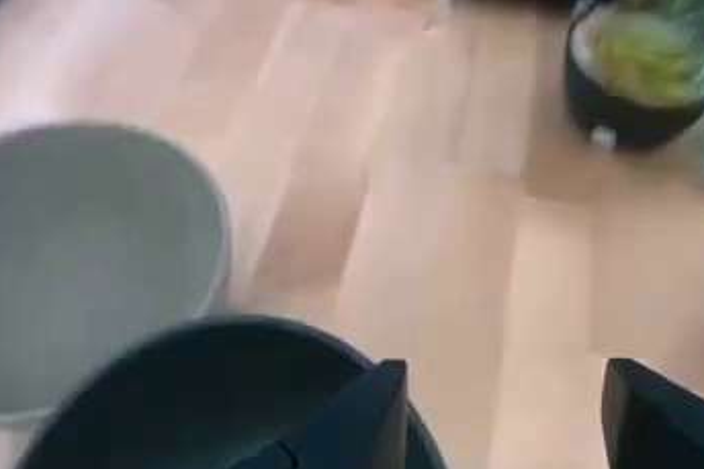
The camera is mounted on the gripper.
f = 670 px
For the dull grey-green bowl at column 44, row 254 versus the black bowl at column 207, row 392 in the camera frame, the vertical direction is up.
Direction to move the gripper sideways, toward the dull grey-green bowl at column 44, row 254: left.
The photo shows the black bowl at column 207, row 392, relative to the dull grey-green bowl at column 44, row 254, on the right.
